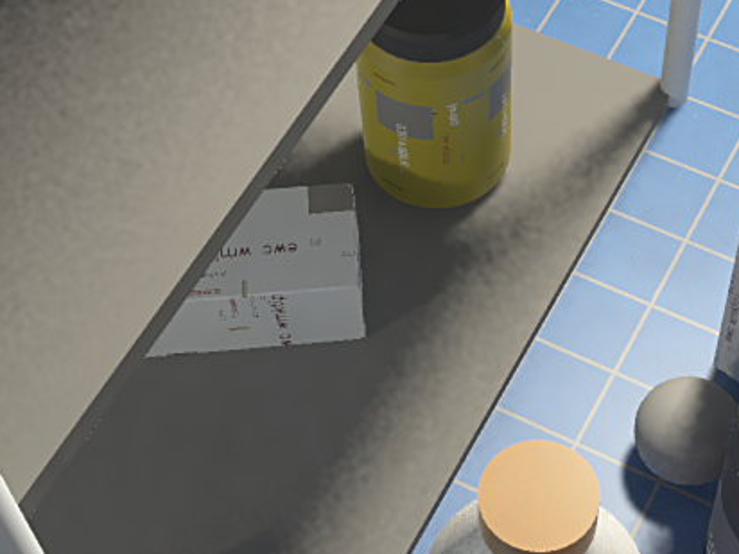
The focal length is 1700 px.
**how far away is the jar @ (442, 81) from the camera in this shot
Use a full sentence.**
The z-distance from the camera to the jar @ (442, 81) is 62 centimeters.

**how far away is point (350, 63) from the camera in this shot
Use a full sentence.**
The z-distance from the camera to point (350, 63) is 38 centimeters.

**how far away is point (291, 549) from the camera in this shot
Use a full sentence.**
The z-distance from the camera to point (291, 549) is 62 centimeters.

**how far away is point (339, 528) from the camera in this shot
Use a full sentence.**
The z-distance from the camera to point (339, 528) is 62 centimeters.

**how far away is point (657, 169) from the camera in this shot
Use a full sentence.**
The z-distance from the camera to point (657, 169) is 71 centimeters.

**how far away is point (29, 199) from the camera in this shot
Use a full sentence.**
The z-distance from the camera to point (29, 199) is 36 centimeters.

